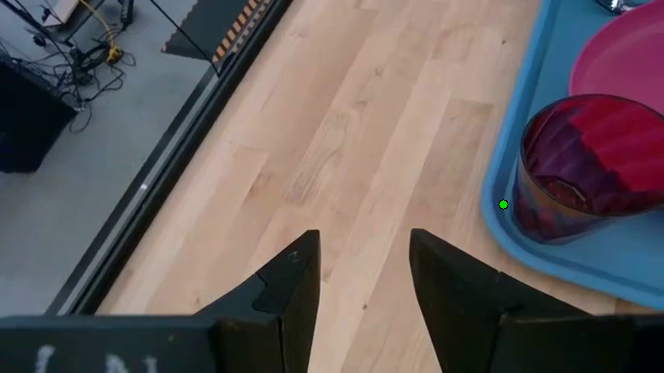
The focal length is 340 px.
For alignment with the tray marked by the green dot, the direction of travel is right.
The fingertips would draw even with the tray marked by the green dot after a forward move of 20cm.
